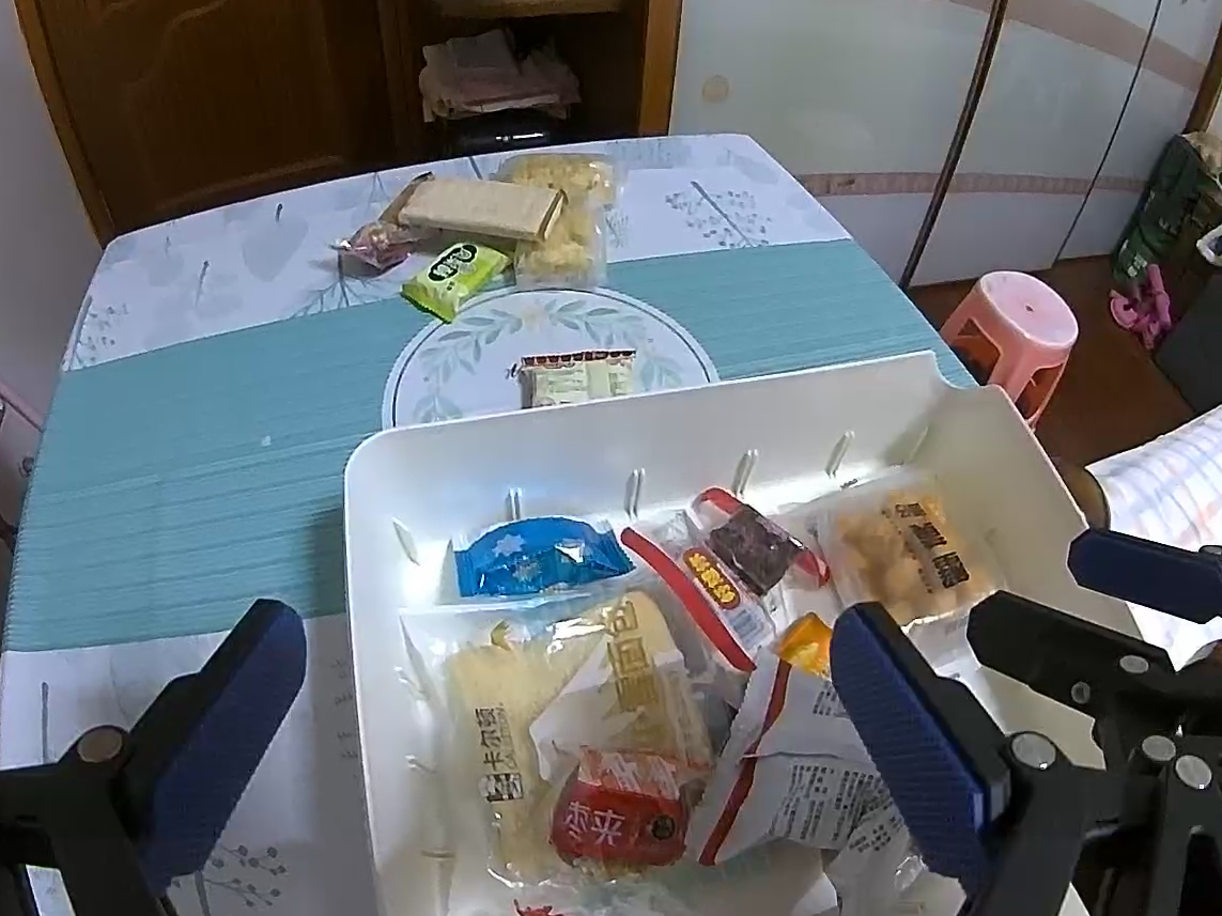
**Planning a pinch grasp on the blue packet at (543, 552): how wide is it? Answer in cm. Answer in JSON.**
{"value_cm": 3.3}

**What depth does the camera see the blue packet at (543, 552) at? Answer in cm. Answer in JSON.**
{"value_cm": 28.6}

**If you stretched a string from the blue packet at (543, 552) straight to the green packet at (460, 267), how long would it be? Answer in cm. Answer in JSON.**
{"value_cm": 23.4}

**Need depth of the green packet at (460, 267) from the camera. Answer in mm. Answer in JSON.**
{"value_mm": 441}

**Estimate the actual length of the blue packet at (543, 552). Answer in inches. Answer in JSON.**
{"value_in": 2.9}

